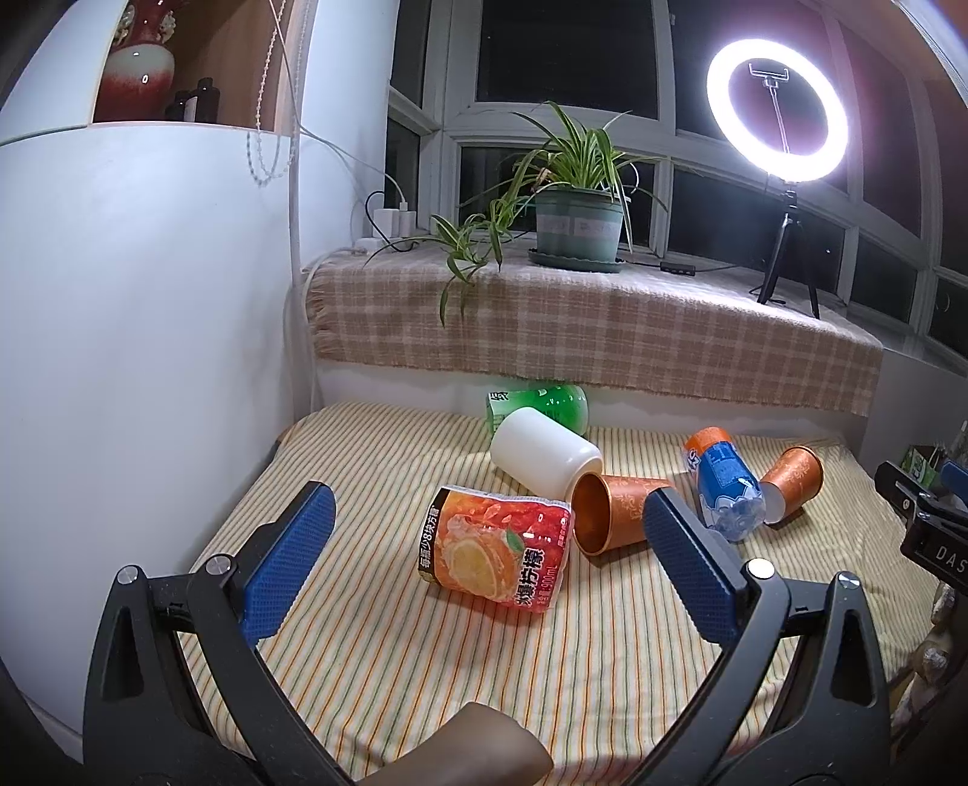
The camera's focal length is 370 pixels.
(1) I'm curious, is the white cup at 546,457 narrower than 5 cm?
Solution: no
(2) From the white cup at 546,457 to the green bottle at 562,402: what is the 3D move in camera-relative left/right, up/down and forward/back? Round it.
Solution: right by 4 cm, up by 5 cm and forward by 10 cm
